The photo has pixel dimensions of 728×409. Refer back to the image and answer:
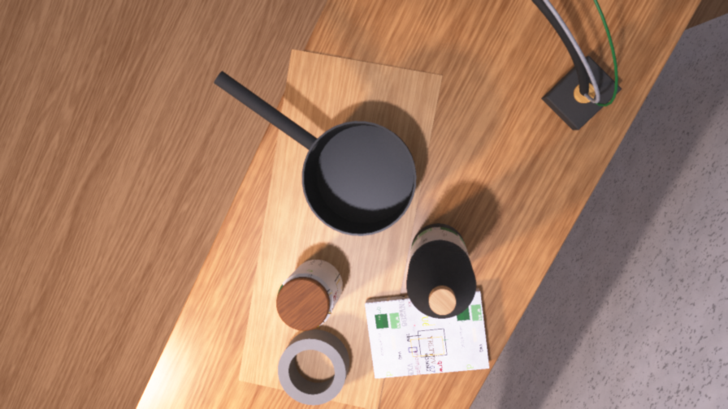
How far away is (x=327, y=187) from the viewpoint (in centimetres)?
100.5

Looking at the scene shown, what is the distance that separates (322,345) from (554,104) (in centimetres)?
51.9

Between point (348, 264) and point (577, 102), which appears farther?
point (348, 264)

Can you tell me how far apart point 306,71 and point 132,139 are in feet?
3.522

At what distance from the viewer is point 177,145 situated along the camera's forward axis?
6.101ft

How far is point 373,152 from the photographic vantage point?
3.251ft

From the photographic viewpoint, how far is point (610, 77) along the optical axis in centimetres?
90.5

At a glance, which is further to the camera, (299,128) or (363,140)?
(363,140)

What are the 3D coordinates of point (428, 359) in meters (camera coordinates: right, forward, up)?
(0.105, 1.003, -0.252)

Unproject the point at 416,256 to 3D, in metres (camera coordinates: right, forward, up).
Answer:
(0.068, 0.805, -0.067)

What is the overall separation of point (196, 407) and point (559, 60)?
84.2cm

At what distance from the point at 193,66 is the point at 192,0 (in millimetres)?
191

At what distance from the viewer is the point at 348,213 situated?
1007 mm

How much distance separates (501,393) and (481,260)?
59.5 cm

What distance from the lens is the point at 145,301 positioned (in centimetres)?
193.0

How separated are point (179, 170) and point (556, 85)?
1267mm

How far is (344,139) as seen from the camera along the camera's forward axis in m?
0.993

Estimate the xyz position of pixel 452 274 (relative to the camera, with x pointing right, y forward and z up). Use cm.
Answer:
(10.6, 73.7, -8.4)

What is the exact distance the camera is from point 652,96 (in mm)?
1477

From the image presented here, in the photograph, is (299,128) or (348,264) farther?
(348,264)

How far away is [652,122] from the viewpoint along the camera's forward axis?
138.7 cm
